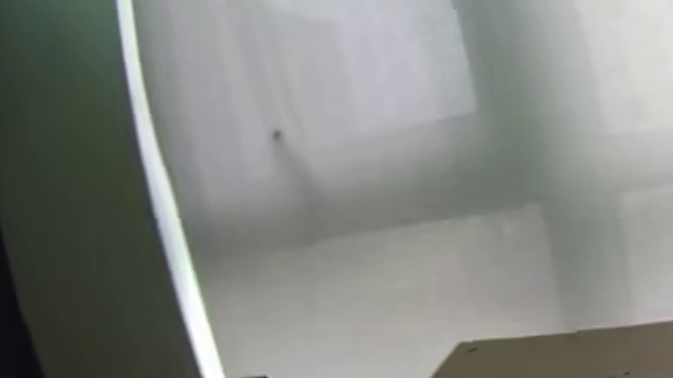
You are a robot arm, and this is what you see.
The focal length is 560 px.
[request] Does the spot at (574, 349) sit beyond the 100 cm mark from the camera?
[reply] No
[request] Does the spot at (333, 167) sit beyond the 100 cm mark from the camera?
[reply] No
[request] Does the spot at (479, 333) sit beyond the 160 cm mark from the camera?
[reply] No
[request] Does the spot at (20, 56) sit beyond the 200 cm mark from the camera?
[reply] No
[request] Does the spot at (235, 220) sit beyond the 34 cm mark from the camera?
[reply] Yes
